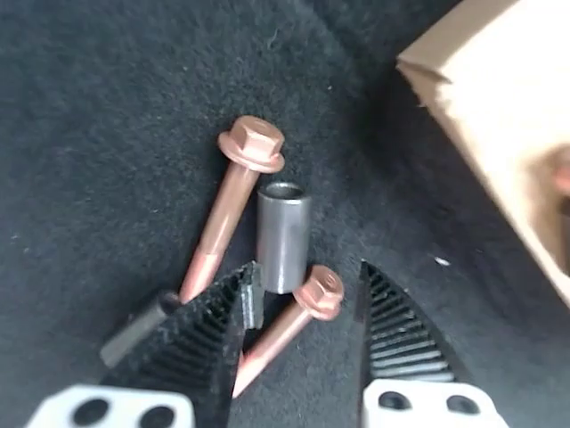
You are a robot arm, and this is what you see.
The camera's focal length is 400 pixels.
[INFO] real length of the dark sleeve: 0.040 metres
[INFO] distance from camera to the black cloth: 0.138 metres
[INFO] true width of the dark sleeve: 0.019 metres
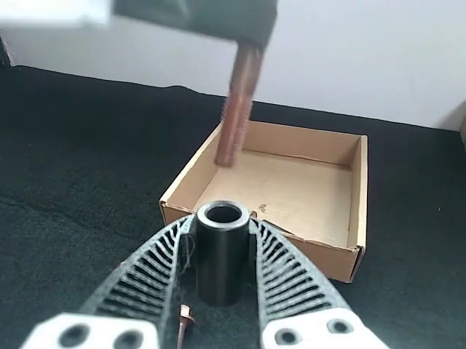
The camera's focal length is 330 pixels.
[INFO] real length of the black sleeve: 0.041 metres
[INFO] distance from camera to the box: 0.344 metres
[INFO] true width of the black sleeve: 0.019 metres
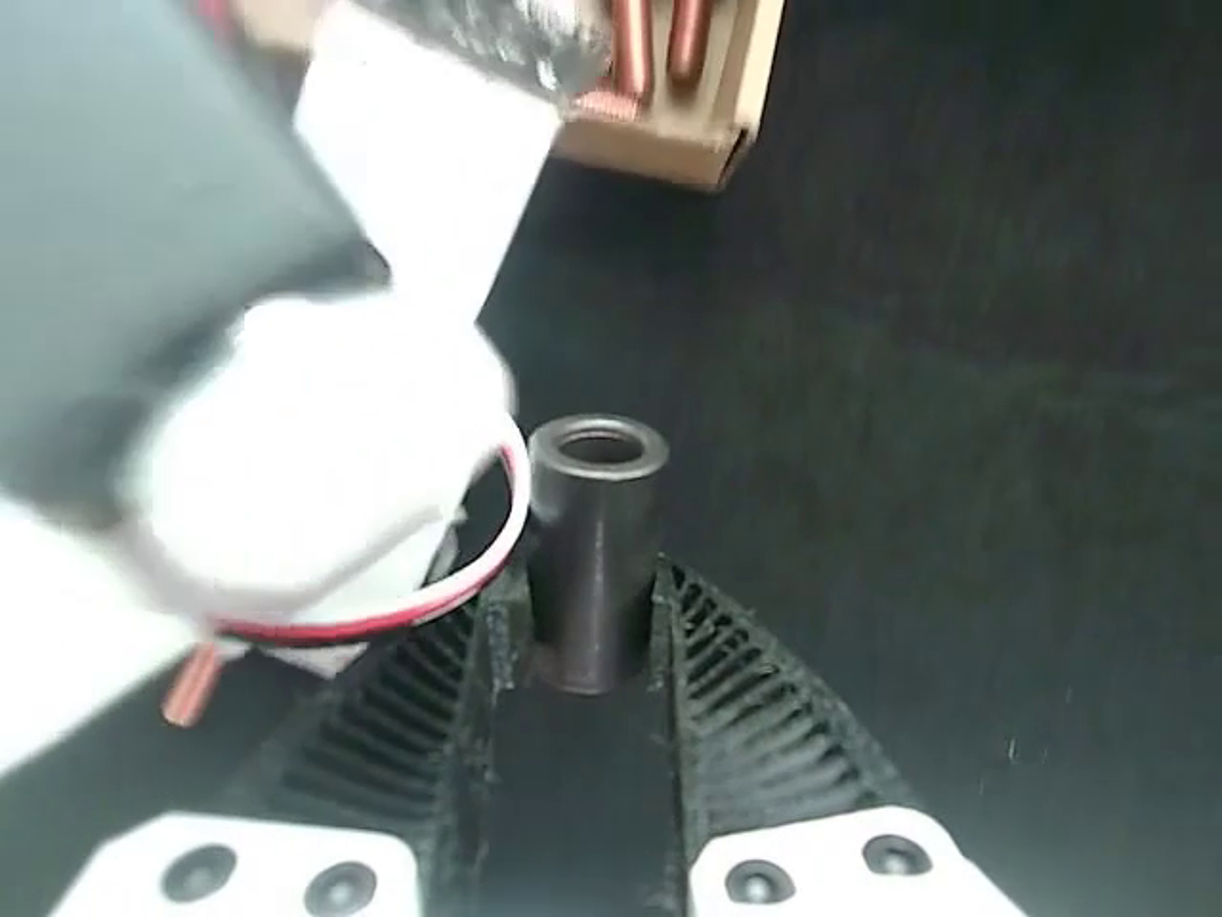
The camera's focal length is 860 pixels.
[INFO] real length of the sleeve: 0.042 metres
[INFO] distance from camera to the sleeve: 0.119 metres
[INFO] true width of the sleeve: 0.019 metres
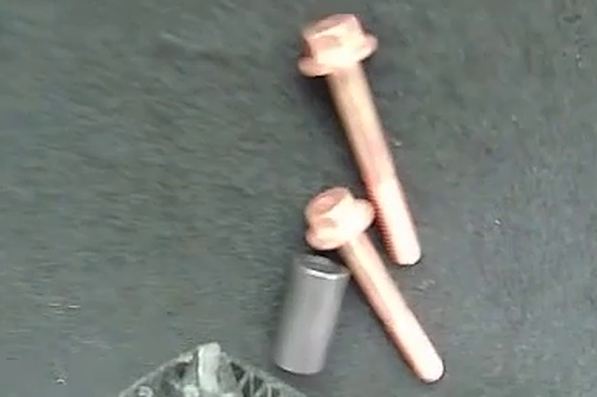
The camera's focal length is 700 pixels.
[INFO] real length of the spare sleeve: 0.038 metres
[INFO] distance from camera to the spare sleeve: 0.211 metres
[INFO] true width of the spare sleeve: 0.018 metres
